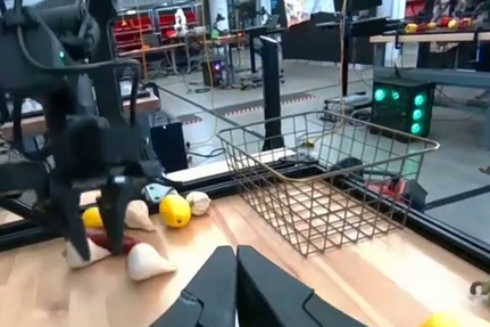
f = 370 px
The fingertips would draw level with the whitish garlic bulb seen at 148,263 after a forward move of 13.2 inches.
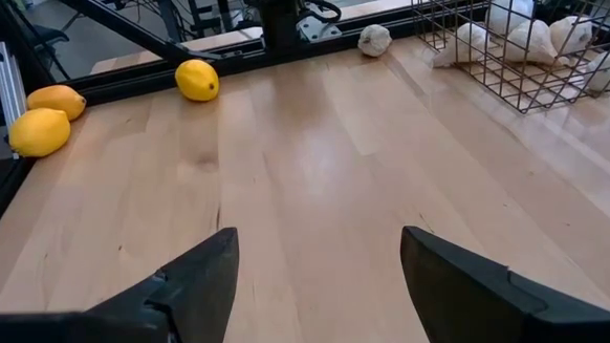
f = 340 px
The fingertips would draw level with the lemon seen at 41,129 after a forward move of 11.7 inches.
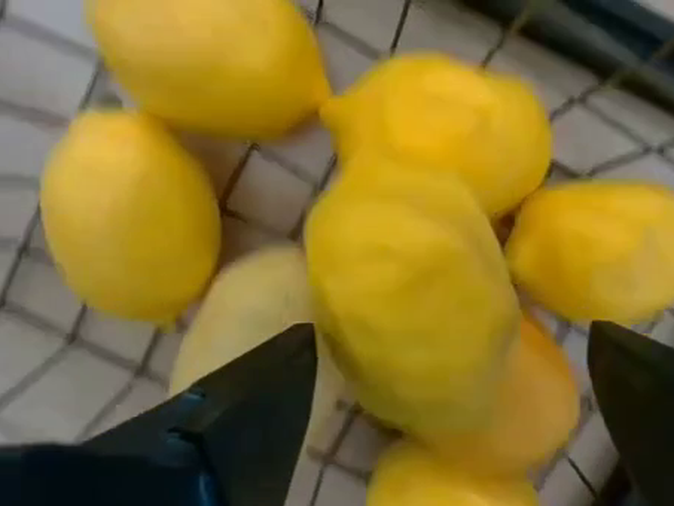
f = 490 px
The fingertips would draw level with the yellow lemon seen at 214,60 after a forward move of 1.7 inches.
